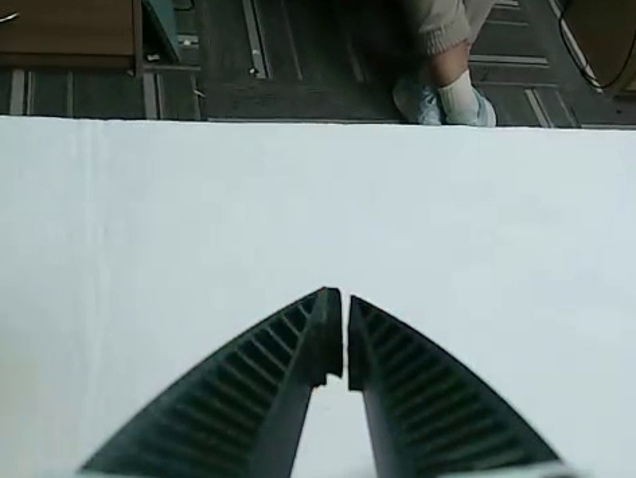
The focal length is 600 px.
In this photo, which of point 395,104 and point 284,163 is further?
point 395,104

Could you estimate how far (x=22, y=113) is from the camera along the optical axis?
1.235 metres

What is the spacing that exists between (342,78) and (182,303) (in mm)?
1224

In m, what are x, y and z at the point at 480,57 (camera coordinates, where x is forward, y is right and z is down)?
(1.537, 0.422, -0.473)

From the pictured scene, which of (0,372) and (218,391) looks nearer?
(218,391)

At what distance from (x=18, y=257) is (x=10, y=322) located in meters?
0.032

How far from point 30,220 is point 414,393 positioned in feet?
0.870

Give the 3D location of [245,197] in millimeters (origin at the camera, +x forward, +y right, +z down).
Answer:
(344, -40, -23)

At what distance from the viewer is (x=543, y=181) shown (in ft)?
1.299

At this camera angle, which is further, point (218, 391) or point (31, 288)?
point (31, 288)

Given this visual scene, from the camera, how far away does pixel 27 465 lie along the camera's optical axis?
26.0 centimetres

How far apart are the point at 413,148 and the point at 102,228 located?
19.0 centimetres

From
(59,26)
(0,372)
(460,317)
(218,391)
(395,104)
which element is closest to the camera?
(218,391)

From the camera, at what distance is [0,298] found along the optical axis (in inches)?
11.46

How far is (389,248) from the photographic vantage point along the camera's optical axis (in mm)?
345

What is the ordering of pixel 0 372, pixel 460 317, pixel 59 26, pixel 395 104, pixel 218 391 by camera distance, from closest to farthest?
pixel 218 391
pixel 0 372
pixel 460 317
pixel 59 26
pixel 395 104

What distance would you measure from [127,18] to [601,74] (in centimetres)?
115.1

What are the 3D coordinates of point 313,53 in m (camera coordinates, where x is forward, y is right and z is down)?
(1.476, -0.010, -0.453)

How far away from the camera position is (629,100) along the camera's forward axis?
4.996 feet

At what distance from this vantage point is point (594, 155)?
41.9 cm

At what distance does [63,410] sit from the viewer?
0.273 metres

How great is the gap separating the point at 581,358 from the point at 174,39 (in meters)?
1.282

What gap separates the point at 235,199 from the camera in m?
0.342
